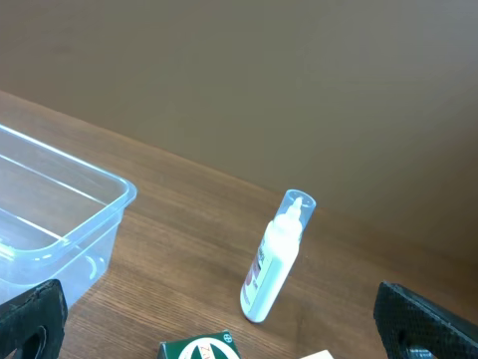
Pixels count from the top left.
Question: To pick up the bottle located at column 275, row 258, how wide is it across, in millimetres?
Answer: I'd estimate 35 mm.

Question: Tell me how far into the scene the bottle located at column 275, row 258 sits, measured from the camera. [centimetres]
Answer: The camera is 29.7 cm from the bottle located at column 275, row 258.

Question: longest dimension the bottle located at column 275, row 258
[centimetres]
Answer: Roughly 14.1 cm at its longest.

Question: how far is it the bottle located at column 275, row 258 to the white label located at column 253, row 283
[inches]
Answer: Somewhere around 1.8 in.

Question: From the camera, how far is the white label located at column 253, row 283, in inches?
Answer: I'd estimate 12.8 in.

